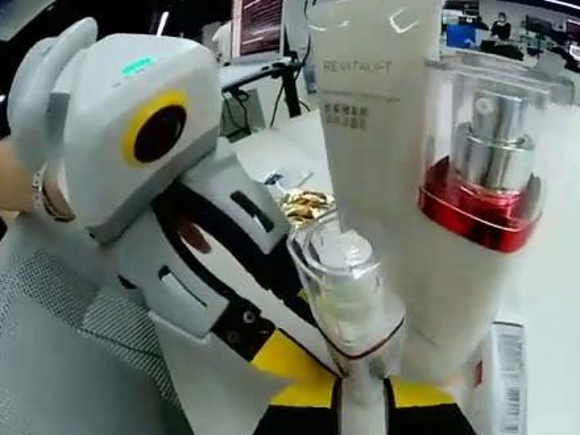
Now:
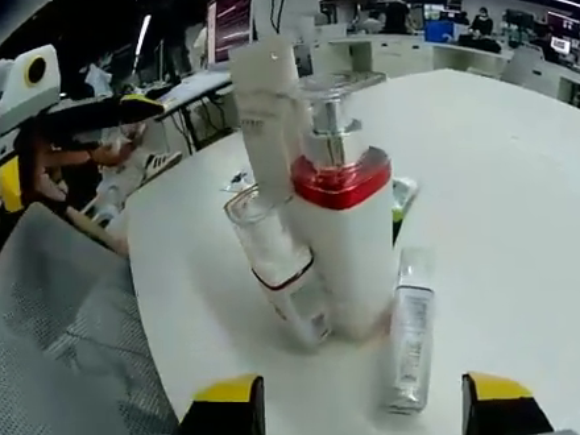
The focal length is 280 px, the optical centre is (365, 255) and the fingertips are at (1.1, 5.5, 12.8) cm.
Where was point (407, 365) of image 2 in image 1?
[507, 414]
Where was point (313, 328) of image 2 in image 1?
[381, 387]
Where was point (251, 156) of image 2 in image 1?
[333, 156]
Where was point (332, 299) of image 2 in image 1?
[417, 340]
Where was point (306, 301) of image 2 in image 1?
[384, 360]
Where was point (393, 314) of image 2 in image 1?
[485, 354]
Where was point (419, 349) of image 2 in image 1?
[517, 395]
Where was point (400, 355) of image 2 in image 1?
[498, 402]
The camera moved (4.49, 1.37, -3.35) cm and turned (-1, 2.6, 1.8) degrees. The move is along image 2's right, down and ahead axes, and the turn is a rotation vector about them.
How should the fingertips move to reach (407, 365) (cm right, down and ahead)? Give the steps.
In image 1: (507, 414)
Lens distortion: too large to triangulate
Depth ≈ 14.8 cm
Right of the camera ≈ 2.4 cm
Down from the camera ≈ 6.3 cm
From the fingertips = (right, down, depth) - fingertips = (2.4, 6.3, 14.8) - (1.1, 5.5, 12.8) = (1.3, 0.8, 2.0) cm
Between the fingers? no
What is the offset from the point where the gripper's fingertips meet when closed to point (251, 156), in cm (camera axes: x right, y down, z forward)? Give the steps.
In image 1: (333, 156)
Lens distortion: too large to triangulate
Depth ≈ 14.7 cm
Right of the camera ≈ -6.7 cm
Down from the camera ≈ -5.8 cm
From the fingertips = (right, down, depth) - fingertips = (-6.7, -5.8, 14.7) - (1.1, 5.5, 12.8) = (-7.8, -11.3, 1.9) cm
Between the fingers? no
